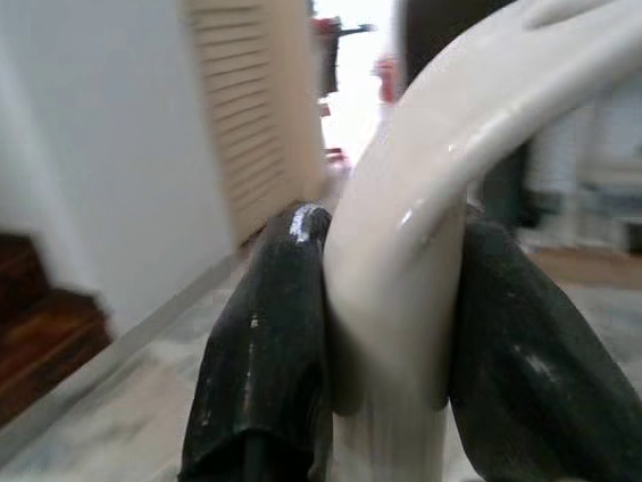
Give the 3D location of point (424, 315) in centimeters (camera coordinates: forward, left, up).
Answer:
(6.3, -1.4, -1.0)

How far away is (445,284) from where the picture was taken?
0.205 feet

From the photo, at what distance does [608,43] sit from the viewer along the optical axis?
73 mm

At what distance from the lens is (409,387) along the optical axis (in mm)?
70

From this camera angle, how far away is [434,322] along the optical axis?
0.06 metres

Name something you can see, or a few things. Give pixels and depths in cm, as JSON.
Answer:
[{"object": "dustpan handle", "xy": [413, 258], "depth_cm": 5.8}]

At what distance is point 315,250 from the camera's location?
7.3 cm

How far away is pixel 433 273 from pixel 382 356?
0.01 meters

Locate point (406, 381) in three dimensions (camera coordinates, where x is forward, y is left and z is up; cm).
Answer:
(6.9, -1.3, -2.1)

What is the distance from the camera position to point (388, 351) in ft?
0.21

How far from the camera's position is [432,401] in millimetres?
74

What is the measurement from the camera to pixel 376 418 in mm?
74

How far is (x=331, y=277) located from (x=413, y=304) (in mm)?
13
